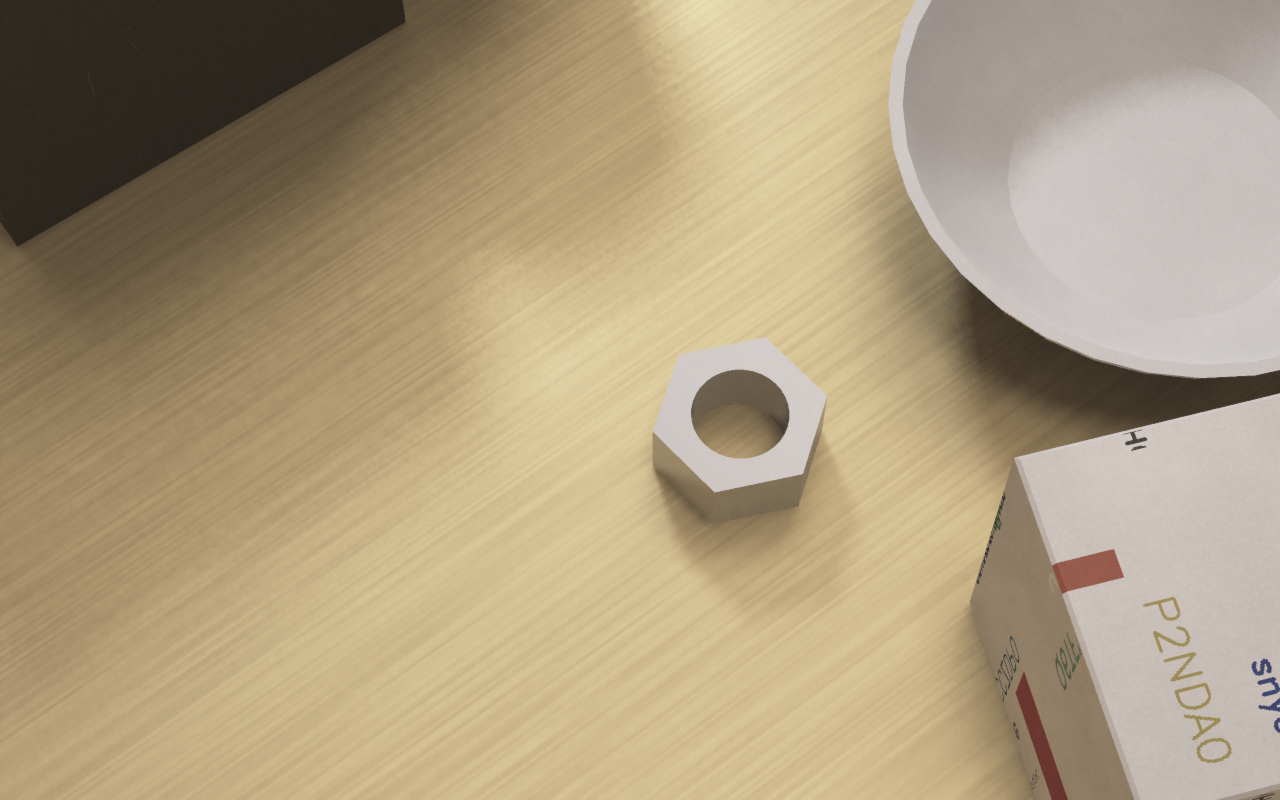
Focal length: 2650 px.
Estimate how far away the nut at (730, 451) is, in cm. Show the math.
Physical size ≈ 4.0 cm
Opposite edges: (709, 520), (766, 338)
Size in pixels = √((766 − 709)² + (520 − 338)²) = 191 px
Depth = focal length × physical size / size in pixels = 2650 × 4.0 / 191 = 55.5 cm
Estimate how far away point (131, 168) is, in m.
0.585
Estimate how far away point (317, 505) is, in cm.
55.6
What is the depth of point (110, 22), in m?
0.538
